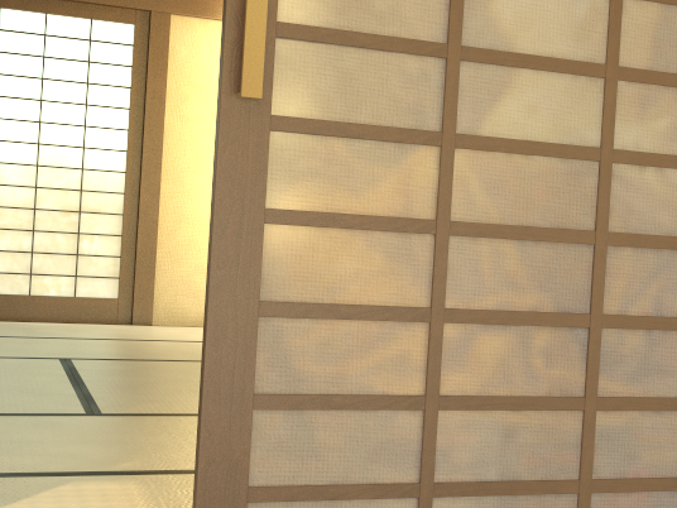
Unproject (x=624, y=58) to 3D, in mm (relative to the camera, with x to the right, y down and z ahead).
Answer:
(624, -426, 2405)

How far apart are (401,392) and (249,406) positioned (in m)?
0.32

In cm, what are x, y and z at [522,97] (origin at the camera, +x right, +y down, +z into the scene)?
(39, -33, 234)

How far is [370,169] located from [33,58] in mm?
6114

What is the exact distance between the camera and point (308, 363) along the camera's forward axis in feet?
7.28

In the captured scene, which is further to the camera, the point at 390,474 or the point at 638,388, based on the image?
the point at 638,388

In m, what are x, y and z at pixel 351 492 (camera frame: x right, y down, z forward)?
(0.03, 0.48, 2.25)

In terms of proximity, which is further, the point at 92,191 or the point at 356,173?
the point at 92,191

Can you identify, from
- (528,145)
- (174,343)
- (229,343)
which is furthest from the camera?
(174,343)

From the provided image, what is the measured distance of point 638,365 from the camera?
2.44m

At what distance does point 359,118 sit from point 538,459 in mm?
822

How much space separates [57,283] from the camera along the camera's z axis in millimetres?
7950

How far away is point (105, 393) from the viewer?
4.82 meters

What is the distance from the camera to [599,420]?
2419 mm

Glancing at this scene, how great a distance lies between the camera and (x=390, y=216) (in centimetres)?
226

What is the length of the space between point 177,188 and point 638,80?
19.8ft

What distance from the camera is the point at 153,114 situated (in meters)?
8.04

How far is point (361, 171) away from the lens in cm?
224

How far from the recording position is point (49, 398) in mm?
4618

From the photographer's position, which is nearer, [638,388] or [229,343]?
[229,343]

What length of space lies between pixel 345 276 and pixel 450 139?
0.35 meters

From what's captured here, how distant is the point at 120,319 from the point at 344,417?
602 cm

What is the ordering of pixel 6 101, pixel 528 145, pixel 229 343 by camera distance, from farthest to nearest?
pixel 6 101
pixel 528 145
pixel 229 343
